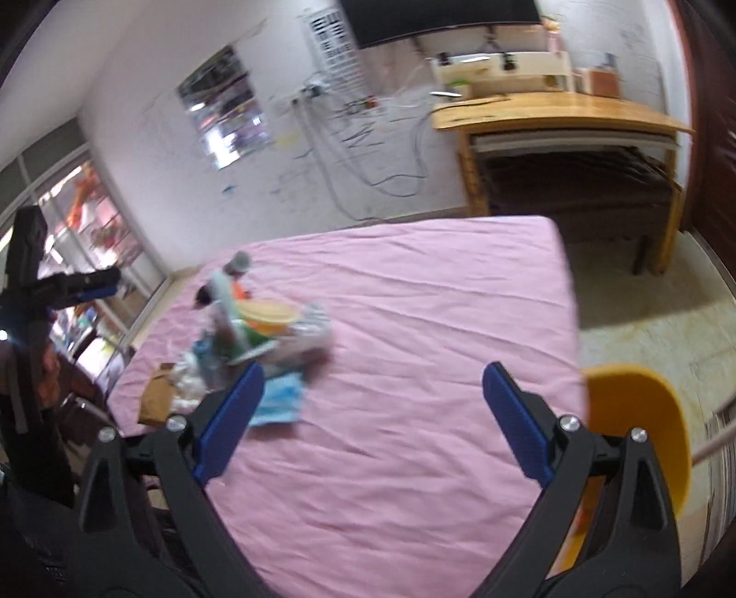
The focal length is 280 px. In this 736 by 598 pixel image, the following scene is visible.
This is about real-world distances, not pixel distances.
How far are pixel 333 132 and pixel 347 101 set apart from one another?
0.210 m

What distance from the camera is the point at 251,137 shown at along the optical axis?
153.9cm

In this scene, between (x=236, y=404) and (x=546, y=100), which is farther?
(x=546, y=100)

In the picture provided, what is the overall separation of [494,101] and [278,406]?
1.320 meters

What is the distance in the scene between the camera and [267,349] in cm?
22.2

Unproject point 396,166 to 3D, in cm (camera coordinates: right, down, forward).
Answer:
(13.7, -70.7, 151.8)

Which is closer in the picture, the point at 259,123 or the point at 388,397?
the point at 388,397

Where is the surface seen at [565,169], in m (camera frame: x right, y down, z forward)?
(0.769, -0.480, 0.861)

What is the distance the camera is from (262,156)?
162.4cm

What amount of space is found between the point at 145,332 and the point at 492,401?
3170mm

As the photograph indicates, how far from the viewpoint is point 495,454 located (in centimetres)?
13.3

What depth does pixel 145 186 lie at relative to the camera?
6.373 feet

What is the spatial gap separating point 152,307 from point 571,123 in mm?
3732

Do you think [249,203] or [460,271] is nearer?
[460,271]

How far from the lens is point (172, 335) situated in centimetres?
35.1

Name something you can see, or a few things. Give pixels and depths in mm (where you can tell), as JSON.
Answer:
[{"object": "table", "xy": [414, 345], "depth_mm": 212}, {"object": "yellow trash bin", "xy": [642, 400]}]

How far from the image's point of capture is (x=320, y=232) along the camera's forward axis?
6.391 feet

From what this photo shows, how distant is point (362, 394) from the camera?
19.4 centimetres
